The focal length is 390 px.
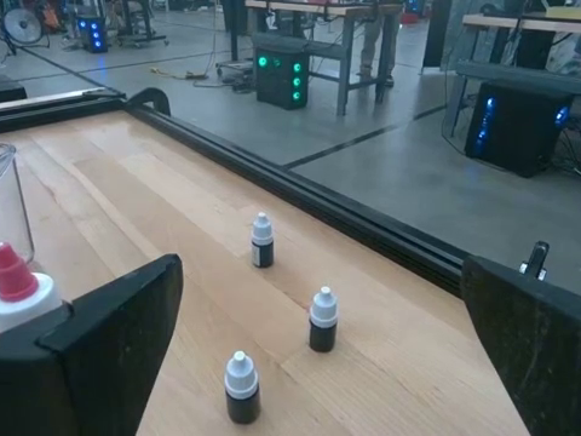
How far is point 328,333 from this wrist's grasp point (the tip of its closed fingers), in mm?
153

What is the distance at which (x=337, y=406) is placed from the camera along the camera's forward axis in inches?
8.82

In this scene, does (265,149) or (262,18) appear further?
(262,18)

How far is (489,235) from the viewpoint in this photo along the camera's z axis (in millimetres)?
1520

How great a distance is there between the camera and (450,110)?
91.19 inches

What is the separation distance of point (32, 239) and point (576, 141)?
2.533 m

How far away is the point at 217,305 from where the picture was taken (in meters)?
0.292

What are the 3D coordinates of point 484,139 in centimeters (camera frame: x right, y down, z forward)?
(101.9, -41.0, 206.5)

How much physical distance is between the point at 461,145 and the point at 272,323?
228.8cm

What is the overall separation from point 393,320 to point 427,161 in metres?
1.946

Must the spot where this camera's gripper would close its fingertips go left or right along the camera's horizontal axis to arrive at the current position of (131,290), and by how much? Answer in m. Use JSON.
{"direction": "left", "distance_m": 0.042}

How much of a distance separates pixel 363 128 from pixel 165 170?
2.134 m

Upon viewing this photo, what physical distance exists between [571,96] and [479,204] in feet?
2.122

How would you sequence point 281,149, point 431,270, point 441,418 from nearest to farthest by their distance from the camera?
point 441,418
point 431,270
point 281,149

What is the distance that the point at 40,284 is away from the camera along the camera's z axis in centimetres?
17.9

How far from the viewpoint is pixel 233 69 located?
3.350m

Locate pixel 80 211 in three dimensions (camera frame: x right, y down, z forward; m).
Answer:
(-0.221, -0.007, 0.405)

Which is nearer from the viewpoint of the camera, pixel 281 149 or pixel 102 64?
pixel 281 149

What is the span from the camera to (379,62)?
2.954 metres

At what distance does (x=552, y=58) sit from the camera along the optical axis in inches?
73.91

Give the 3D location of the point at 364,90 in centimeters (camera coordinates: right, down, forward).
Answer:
(60.0, -103.3, 317.3)

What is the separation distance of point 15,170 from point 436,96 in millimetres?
3177

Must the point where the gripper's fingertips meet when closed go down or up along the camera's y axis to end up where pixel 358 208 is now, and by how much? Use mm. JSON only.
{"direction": "up", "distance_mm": 28}

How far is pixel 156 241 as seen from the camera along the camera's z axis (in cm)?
36.1

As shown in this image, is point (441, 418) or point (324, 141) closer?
point (441, 418)

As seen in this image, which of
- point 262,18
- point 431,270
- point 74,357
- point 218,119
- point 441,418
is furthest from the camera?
point 262,18

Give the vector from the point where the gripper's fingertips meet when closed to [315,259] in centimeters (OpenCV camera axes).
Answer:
(1.3, 1.7, 23.0)
